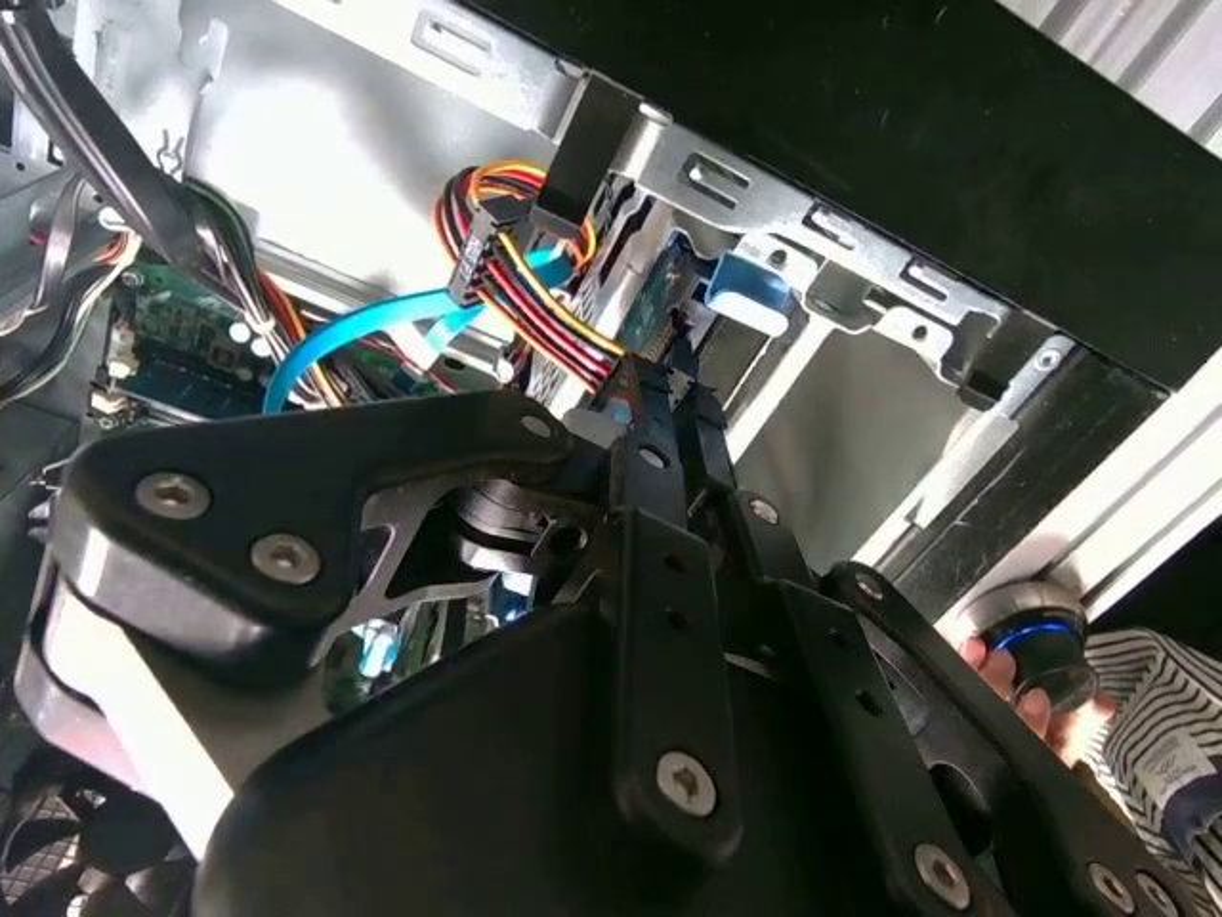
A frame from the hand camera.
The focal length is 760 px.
**I need the length of the small white sticker at 1173,763.
A) 2.3 inches
B) 3.4 inches
C) 1.6 inches**
A

**Depth to the small white sticker at 1173,763, please.
A) 25.4 inches
B) 13.7 inches
C) 4.0 inches
D) 7.4 inches**
A

